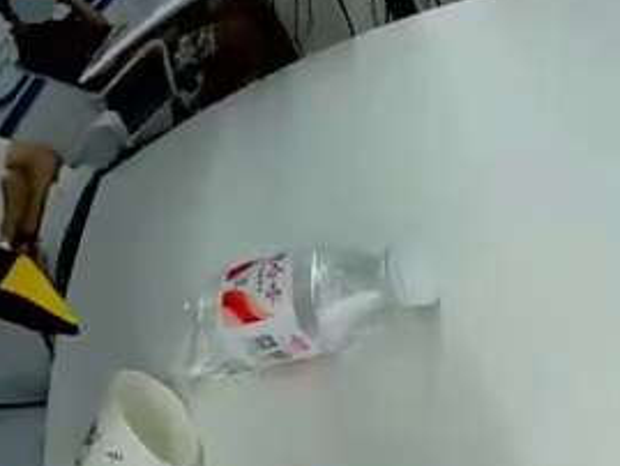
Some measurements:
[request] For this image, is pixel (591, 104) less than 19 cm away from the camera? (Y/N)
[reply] N.
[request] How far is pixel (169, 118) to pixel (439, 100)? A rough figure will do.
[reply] About 155 cm.
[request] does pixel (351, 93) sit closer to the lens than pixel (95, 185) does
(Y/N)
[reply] Y.
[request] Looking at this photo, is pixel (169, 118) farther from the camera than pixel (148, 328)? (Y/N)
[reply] Y.
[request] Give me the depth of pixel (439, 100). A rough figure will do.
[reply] About 37 cm.
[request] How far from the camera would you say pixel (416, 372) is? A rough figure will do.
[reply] About 24 cm.
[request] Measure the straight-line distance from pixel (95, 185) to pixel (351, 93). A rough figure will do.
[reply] About 80 cm.
